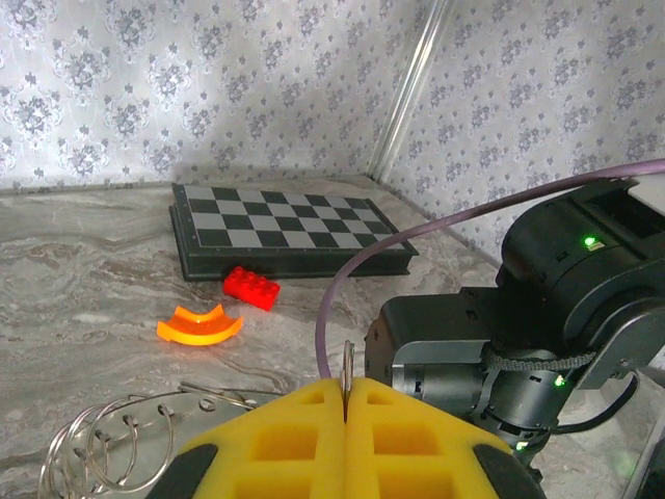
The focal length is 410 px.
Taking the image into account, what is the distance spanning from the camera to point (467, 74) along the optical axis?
2.834 ft

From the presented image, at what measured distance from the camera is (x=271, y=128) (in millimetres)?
787

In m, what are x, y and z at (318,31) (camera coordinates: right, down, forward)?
(-0.035, -0.396, 0.735)

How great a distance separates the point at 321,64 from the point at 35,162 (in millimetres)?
504

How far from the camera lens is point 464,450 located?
0.06 meters

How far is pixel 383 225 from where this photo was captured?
70.6 cm

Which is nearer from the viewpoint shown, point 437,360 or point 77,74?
point 437,360

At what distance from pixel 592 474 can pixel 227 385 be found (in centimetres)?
40.8

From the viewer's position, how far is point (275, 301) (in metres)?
0.52

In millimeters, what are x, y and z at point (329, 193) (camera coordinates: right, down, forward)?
(-16, -118, 856)

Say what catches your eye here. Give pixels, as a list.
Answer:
- keyring (346, 366)

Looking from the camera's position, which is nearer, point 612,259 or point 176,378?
point 612,259

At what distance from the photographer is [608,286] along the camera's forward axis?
179mm

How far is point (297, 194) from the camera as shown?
70.3 centimetres

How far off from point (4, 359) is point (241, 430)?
0.40 metres

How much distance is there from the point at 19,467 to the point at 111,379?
0.09 metres

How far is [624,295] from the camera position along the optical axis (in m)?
0.18

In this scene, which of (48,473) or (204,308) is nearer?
(48,473)
